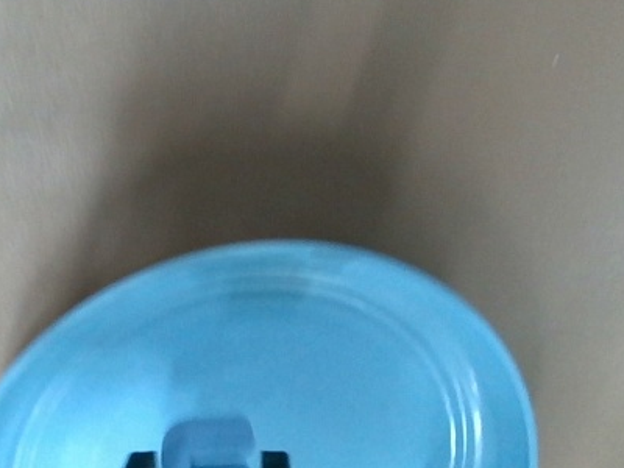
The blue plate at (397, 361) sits 21.0 centimetres from the camera.
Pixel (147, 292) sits 17.0 centimetres from the camera.
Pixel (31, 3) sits 16.1 centimetres from the camera.
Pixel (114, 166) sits 17.8 centimetres from the camera.
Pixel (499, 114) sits 20.9 centimetres from the camera.
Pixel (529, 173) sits 21.7 centimetres from the camera.
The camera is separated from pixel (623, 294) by 24.1 centimetres.
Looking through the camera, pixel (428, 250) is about 21.3 centimetres away.
